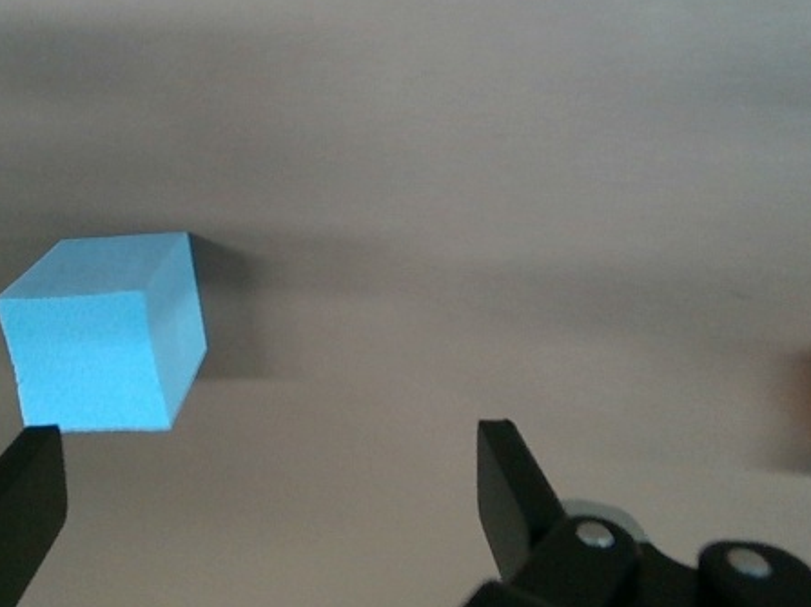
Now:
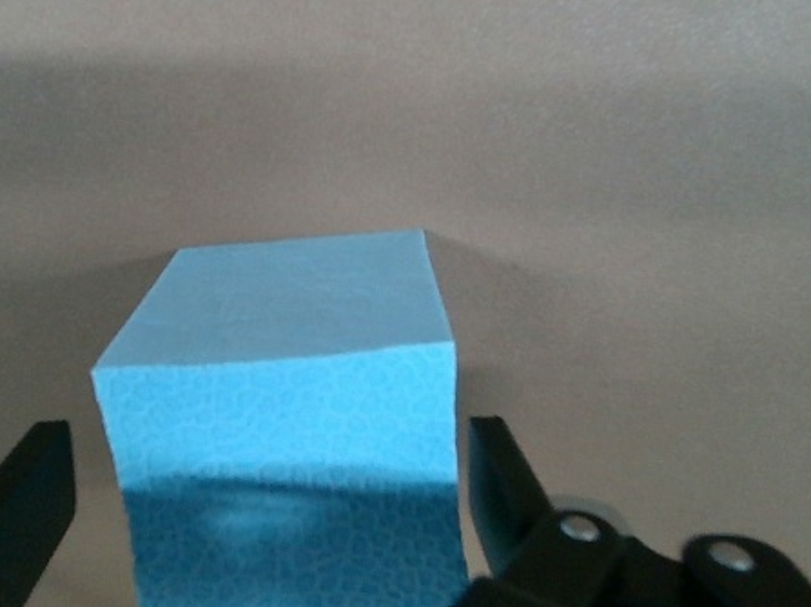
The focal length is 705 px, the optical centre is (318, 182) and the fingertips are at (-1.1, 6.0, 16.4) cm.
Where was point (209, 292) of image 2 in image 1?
[68, 262]
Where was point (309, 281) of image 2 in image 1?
[116, 258]
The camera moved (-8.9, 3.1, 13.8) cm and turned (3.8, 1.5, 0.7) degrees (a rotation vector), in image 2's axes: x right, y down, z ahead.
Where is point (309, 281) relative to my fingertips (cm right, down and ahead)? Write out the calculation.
In image 1: (116, 258)
Lens distortion: small
With the camera's turn undone = (116, 258) rotated by (-3.8, -1.5, -0.7) degrees = (95, 309)
Disparity in x = 95 - 309 = -214 px
Pixels from centre = 95 - 318 = -223 px
Depth = (focal length * move right - pixels from centre * move ahead) / disparity = (705 * (-8.9) - (-223) * 13.8) / (-214) = (-6274.5 - (-3077.4)) / (-214) = -3197.1 / (-214) = 14.9 cm
Right of the camera = (x - centre x) * depth / focal length = (309 - 318) * 14.9 / 705 = -0.2 cm
Down from the camera = (y - centre y) * depth / focal length = (281 - 182) * 14.9 / 705 = 2.1 cm
Offset = (right, down, depth) - fingertips = (-0.2, 2.1, 14.9) - (-1.1, 6.0, 16.4) = (0.9, -3.9, -1.5) cm
Between the fingers? no
